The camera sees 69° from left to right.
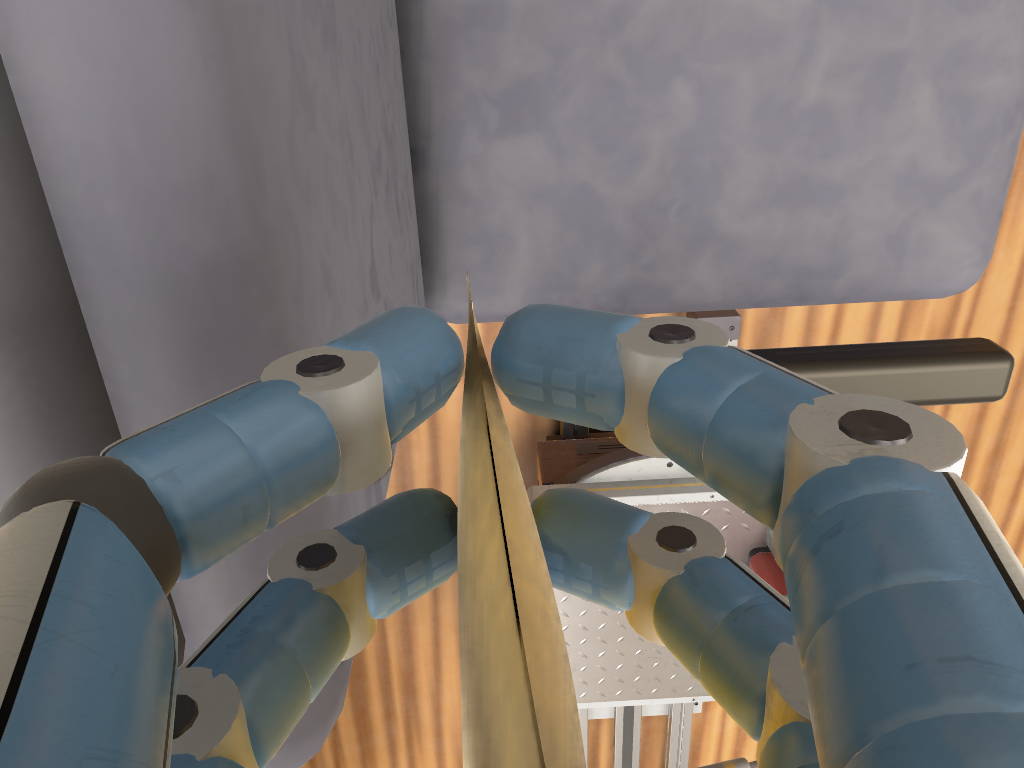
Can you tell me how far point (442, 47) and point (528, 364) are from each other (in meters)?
0.48

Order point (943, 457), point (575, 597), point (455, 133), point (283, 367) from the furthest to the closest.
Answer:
point (575, 597) > point (455, 133) > point (283, 367) > point (943, 457)

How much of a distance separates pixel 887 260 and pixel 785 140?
13.7cm

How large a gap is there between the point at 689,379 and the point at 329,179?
0.20 meters

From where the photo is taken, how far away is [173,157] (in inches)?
6.11

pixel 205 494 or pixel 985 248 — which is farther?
pixel 985 248

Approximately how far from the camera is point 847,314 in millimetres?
1202

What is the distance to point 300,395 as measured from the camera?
9.6 cm

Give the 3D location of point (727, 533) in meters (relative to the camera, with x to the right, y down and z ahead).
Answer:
(0.299, 0.207, 1.036)

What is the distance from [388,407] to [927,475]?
0.222ft

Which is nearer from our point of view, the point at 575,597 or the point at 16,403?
the point at 16,403

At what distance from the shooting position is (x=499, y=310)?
62.1 cm

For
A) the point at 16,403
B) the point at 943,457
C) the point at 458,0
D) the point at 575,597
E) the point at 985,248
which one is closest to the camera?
the point at 943,457

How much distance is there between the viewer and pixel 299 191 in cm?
21.9

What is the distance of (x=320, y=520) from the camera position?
0.22m

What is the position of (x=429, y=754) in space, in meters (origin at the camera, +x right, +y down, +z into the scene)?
(-0.179, 0.805, 1.622)

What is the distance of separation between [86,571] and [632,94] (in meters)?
0.55

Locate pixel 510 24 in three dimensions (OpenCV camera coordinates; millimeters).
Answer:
(-1, -252, 523)

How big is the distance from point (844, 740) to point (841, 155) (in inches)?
23.63

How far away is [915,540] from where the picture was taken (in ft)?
0.20

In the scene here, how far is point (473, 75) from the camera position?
53.6cm

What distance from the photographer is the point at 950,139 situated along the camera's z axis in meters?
0.57

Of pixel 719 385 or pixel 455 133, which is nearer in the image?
pixel 719 385
